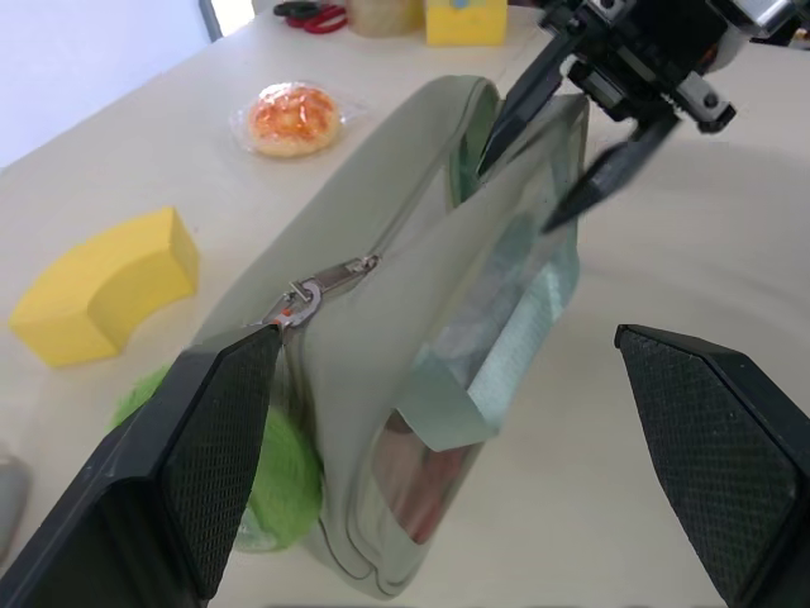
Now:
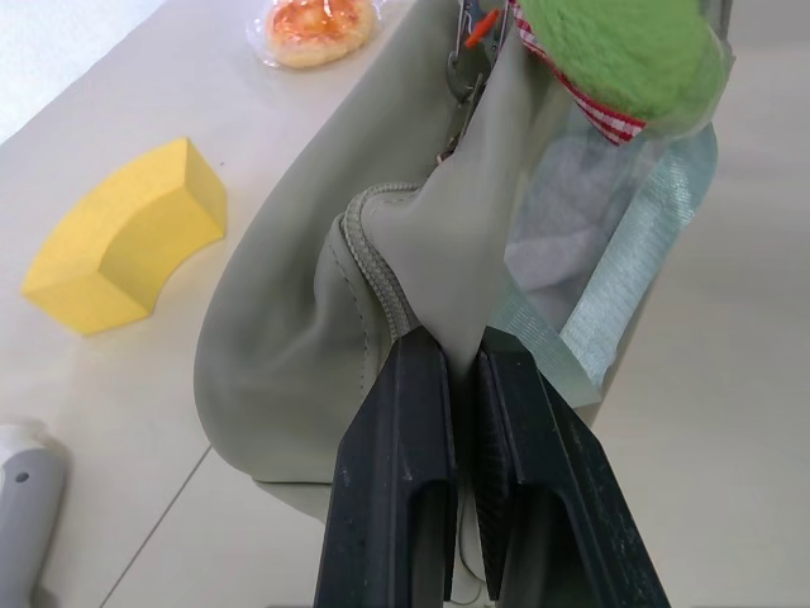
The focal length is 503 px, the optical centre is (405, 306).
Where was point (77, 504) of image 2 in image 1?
[34, 518]
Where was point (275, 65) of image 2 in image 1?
[251, 150]
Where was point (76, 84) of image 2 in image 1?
[62, 138]
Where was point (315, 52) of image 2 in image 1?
[288, 148]
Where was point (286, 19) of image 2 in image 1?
[267, 118]
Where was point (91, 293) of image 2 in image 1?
[72, 330]
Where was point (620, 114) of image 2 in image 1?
moved
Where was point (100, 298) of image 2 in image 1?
[78, 335]
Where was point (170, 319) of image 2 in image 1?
[138, 360]
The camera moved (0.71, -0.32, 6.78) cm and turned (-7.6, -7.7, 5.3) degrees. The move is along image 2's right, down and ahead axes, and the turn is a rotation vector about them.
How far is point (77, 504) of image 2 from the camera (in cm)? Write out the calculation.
Same point in image 1: (34, 518)
Lens distortion: small
Without the rotation = (34, 518) rotated by (7.6, 7.7, -5.3) degrees = (158, 456)
Shift in x = 158 - 77 = 81 px
Pixels from centre = 158 - 405 = -247 px
Depth = (focal length * move right - pixels from centre * move ahead) / shift = (503 * 0.71 - (-247) * 6.78) / 81 = (357.13 - (-1674.66)) / 81 = 2031.79 / 81 = 25.1 cm
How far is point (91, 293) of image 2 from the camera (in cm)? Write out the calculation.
Same point in image 1: (72, 330)
Lens distortion: small
Without the rotation = (72, 330) rotated by (7.6, 7.7, -5.3) degrees = (162, 289)
Shift in x = 162 - 91 = 71 px
Pixels from centre = 162 - 405 = -243 px
Depth = (focal length * move right - pixels from centre * move ahead) / shift = (503 * 0.71 - (-243) * 6.78) / 71 = (357.13 - (-1647.54)) / 71 = 2004.67 / 71 = 28.2 cm
